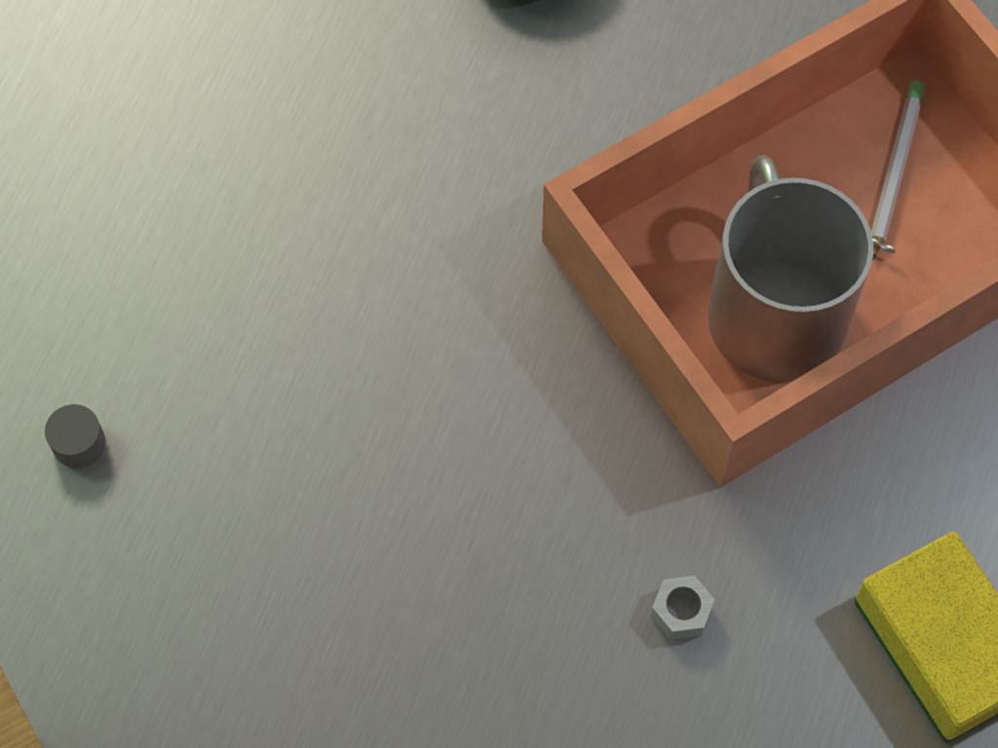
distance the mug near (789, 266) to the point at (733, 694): 0.28m
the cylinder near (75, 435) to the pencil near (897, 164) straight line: 0.55m
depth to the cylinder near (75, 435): 1.26m
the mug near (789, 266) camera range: 1.33m
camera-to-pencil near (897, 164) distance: 1.35m
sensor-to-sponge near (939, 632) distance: 1.20m
